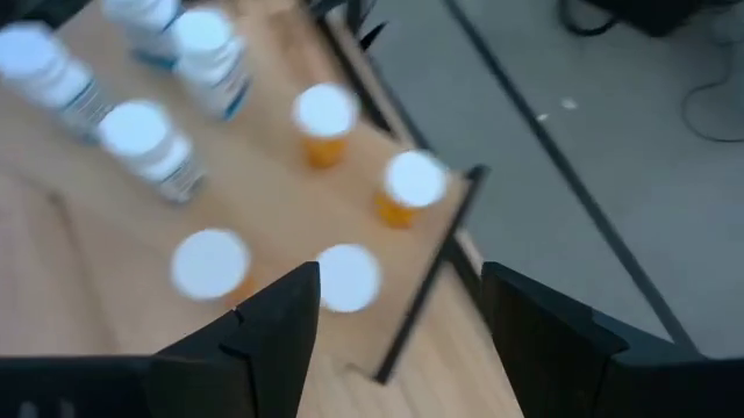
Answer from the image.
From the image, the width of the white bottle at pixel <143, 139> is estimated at 4.1 cm.
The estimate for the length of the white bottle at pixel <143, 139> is 7.9 cm.
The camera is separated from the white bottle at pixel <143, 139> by 23.8 cm.
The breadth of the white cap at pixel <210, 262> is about 4.7 cm.
